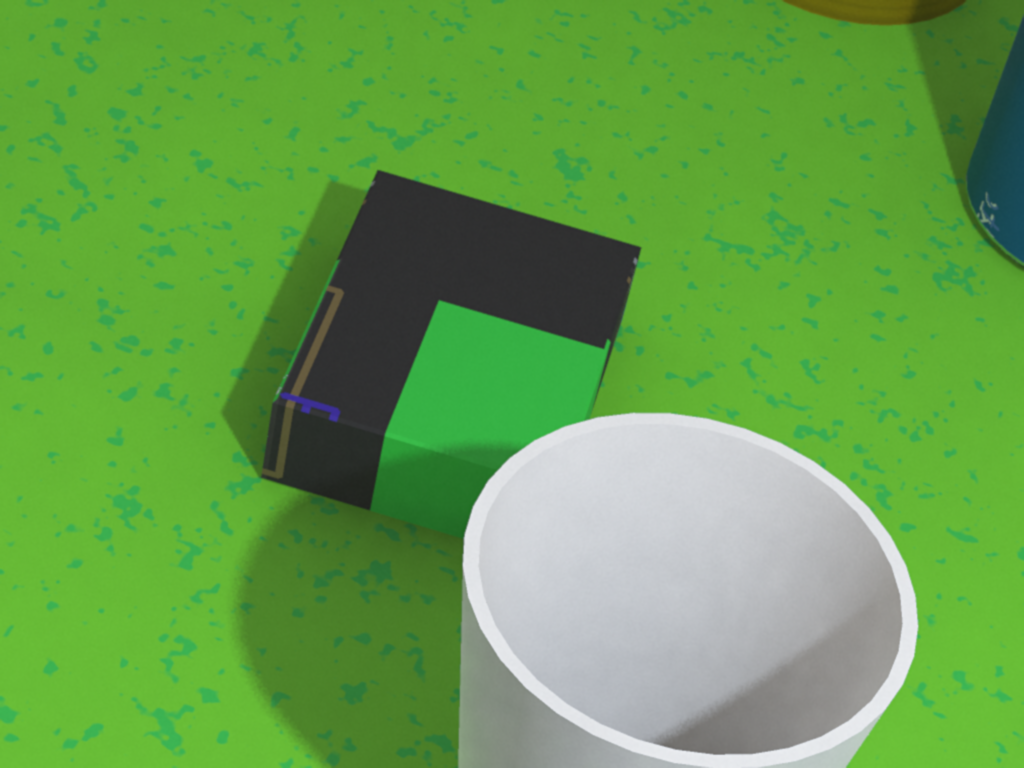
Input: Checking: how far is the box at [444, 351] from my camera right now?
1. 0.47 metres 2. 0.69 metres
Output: 2
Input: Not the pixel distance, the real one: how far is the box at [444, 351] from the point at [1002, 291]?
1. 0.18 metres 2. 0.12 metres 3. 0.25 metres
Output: 1
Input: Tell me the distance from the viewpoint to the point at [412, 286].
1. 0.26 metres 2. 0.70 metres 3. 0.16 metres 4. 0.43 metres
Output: 2
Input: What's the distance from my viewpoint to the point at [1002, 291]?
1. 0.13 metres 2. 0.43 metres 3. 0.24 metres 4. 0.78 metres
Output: 4
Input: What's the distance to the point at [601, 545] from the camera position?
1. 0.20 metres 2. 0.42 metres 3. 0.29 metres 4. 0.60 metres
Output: 4
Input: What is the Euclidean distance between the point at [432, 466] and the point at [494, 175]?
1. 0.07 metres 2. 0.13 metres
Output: 2
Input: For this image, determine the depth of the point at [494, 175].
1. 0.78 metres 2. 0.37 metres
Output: 1
